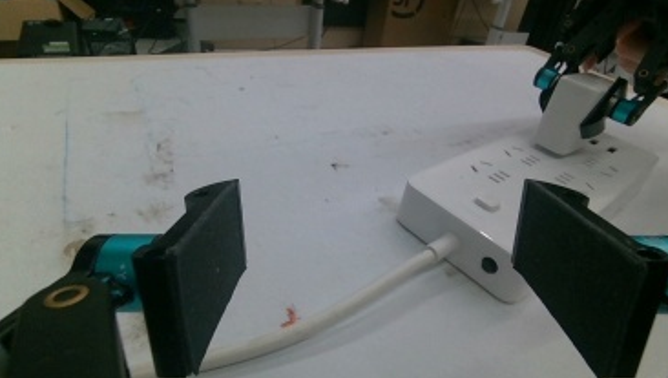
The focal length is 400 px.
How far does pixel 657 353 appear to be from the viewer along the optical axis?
0.188 m

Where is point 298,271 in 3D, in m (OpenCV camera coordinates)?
(-0.019, 0.043, 0.208)

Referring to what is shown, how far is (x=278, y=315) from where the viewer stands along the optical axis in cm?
18.4

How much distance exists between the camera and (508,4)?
2086mm

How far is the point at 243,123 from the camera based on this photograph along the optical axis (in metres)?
0.334

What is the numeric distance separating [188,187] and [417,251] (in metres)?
0.148

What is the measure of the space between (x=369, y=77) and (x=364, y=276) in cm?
30.6

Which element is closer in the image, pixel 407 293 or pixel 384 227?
pixel 407 293

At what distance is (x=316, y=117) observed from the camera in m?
0.358

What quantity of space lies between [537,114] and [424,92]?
125mm

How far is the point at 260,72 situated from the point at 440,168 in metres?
0.262

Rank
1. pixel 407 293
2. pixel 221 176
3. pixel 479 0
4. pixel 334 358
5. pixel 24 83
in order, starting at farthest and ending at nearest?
pixel 479 0
pixel 24 83
pixel 221 176
pixel 407 293
pixel 334 358

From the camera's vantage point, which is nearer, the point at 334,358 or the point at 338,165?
the point at 334,358

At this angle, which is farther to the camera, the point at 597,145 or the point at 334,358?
the point at 597,145

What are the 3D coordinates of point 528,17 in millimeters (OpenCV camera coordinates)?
(1118, -985, 2261)

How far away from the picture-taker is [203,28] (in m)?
1.756

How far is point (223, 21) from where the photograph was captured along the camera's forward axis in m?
1.769

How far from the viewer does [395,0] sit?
243.6 cm

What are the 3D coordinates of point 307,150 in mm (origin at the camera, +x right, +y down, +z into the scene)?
(-20, -30, 310)

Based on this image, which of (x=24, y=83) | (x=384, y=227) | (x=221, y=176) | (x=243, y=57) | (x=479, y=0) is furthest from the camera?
(x=479, y=0)

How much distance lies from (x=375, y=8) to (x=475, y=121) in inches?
95.92

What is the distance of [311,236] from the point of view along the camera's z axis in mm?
230

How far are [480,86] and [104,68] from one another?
413 millimetres
